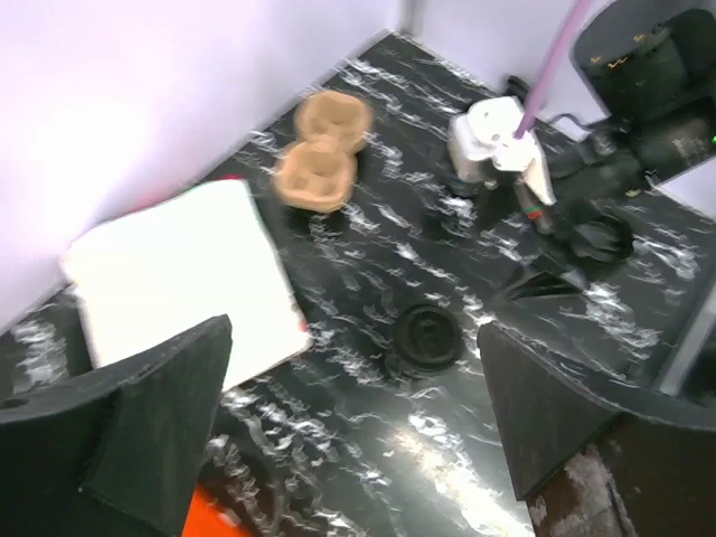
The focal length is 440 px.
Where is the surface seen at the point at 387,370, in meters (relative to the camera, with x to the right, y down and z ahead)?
(0.038, 0.134, 0.596)

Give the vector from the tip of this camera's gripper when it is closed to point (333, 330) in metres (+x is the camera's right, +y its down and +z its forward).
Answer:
(-0.034, 0.063, 0.468)

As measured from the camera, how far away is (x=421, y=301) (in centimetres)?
64.0

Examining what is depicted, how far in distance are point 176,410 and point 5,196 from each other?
53.4 centimetres

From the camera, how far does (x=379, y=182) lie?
727mm

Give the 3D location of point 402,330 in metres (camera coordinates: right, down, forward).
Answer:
(0.050, 0.068, 0.509)

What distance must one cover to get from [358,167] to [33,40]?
452 millimetres

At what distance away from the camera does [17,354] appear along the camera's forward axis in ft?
1.926

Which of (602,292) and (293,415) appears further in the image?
(602,292)

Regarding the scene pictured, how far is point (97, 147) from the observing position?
1.773 feet

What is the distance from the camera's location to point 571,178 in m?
0.311

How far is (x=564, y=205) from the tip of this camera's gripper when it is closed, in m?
0.229

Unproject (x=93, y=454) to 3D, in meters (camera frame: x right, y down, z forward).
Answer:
(-0.045, 0.031, 0.073)

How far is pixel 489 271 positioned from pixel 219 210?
1.339 ft

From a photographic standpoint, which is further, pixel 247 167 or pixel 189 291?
pixel 247 167

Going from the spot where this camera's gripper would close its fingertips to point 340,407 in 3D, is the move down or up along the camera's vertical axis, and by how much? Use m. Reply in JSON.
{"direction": "down", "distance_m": 0.158}

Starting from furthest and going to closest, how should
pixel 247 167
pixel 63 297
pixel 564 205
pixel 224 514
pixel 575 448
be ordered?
pixel 247 167 → pixel 63 297 → pixel 224 514 → pixel 564 205 → pixel 575 448

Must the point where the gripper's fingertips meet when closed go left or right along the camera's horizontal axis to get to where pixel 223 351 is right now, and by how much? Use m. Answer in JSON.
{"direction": "left", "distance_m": 0.043}

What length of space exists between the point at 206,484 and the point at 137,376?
0.519m

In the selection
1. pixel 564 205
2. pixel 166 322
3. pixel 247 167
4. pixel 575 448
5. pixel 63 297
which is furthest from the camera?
pixel 247 167

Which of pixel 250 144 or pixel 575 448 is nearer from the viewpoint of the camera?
pixel 575 448

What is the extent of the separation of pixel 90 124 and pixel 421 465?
0.579 meters

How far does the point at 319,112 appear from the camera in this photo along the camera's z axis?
0.716 meters

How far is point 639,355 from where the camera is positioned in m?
0.618

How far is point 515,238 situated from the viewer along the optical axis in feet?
2.268

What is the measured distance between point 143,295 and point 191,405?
526mm

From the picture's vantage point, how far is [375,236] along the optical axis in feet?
2.243
